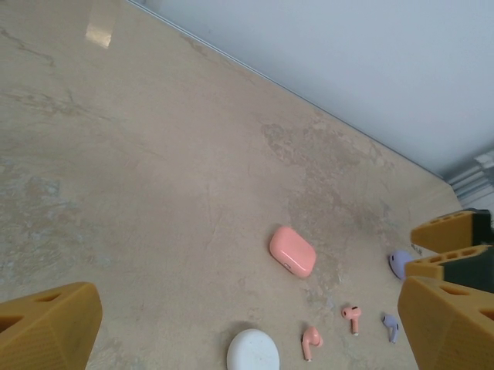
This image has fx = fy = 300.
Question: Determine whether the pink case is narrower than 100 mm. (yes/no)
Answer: Yes.

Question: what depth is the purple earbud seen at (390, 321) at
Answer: The camera is 396 mm from the purple earbud seen at (390, 321).

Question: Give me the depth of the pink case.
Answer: Estimated at 346 mm.

